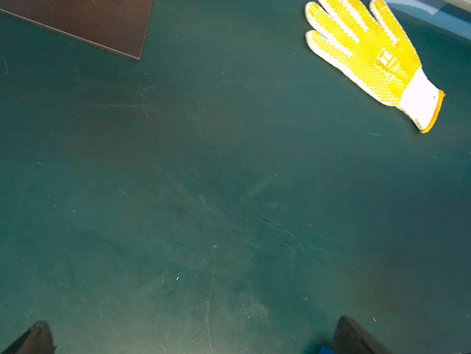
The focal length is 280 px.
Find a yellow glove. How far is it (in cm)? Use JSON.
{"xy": [364, 43], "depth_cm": 36.4}
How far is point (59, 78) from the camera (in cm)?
25.5
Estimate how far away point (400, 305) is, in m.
0.314
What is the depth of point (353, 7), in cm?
37.0
